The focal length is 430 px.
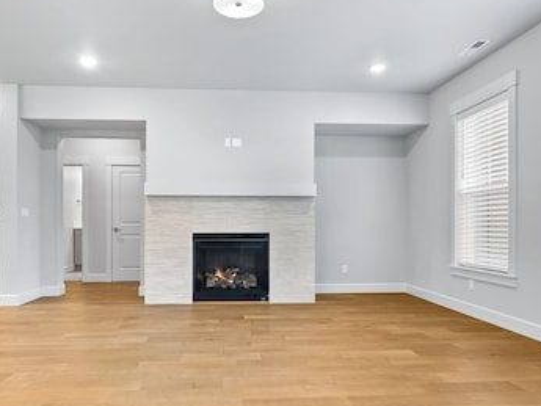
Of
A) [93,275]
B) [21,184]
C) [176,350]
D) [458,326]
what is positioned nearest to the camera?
[176,350]

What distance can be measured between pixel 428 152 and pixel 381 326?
9.01ft

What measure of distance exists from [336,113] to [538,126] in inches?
96.0

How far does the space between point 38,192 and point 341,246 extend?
14.3 feet

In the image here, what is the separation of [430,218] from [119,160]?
5278 mm

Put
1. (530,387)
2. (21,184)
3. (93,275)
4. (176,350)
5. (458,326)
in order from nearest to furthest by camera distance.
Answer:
(530,387) → (176,350) → (458,326) → (21,184) → (93,275)

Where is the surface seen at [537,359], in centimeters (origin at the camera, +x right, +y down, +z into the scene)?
(191, 114, 309)

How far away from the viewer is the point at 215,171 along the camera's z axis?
5.50 metres

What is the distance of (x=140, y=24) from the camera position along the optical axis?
3.73m

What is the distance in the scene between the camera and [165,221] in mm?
5379

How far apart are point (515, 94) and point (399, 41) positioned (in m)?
1.17

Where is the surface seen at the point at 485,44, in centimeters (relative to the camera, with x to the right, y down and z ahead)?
(203, -149, 430)

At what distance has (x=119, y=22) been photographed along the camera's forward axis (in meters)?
3.70

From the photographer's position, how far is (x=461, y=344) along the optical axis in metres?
3.47

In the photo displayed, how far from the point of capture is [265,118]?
5615 millimetres

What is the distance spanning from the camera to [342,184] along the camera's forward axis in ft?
21.0

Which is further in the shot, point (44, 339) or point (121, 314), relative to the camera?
point (121, 314)

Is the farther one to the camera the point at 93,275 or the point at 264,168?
the point at 93,275

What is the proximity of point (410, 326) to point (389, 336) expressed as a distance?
48 centimetres

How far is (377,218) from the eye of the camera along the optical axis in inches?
252

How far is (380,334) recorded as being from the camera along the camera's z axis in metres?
3.74

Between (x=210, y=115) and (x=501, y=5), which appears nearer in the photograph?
(x=501, y=5)

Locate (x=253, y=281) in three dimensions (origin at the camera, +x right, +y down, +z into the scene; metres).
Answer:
(-0.24, 1.06, 5.60)
